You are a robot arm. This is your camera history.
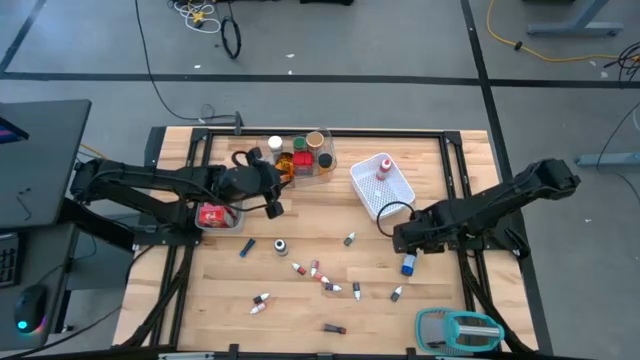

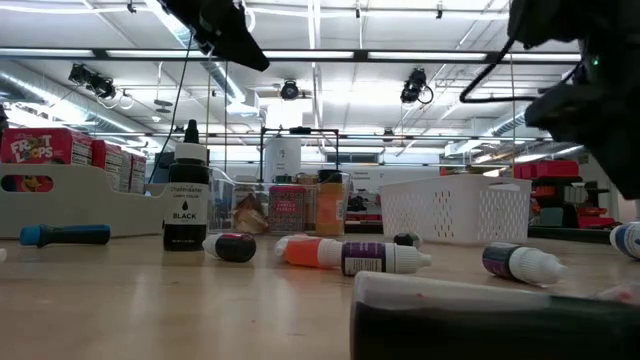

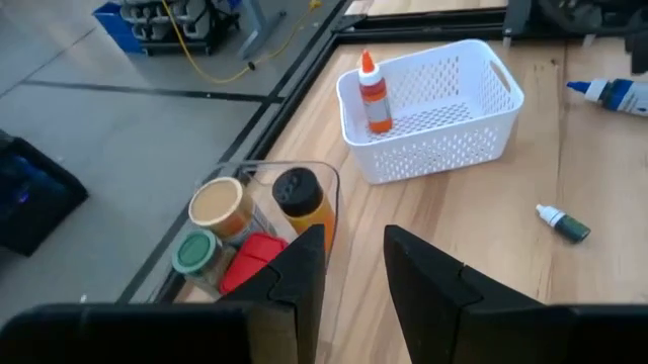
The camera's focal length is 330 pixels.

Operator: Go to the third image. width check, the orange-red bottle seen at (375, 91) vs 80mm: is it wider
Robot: nope
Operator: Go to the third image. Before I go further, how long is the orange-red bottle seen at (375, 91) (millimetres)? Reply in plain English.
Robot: Along its longest axis, the orange-red bottle seen at (375, 91) measures 115mm.
